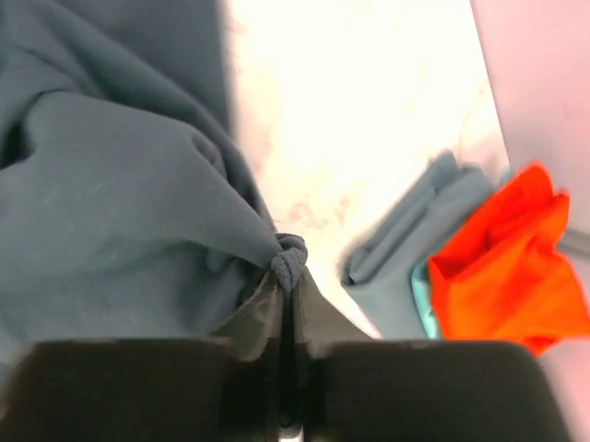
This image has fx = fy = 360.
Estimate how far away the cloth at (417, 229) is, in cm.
39.3
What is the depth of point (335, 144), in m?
0.314
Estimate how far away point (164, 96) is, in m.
0.199
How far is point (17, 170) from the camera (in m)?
0.159
